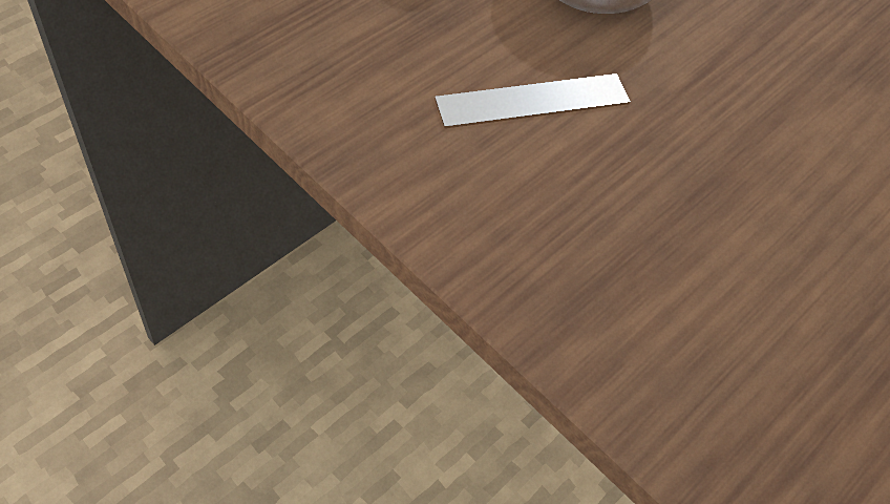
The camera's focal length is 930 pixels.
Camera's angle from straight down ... 34 degrees
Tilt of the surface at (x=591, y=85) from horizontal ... 0 degrees
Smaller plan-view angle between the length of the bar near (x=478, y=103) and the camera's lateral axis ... 14 degrees
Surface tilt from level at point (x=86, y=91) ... 90 degrees
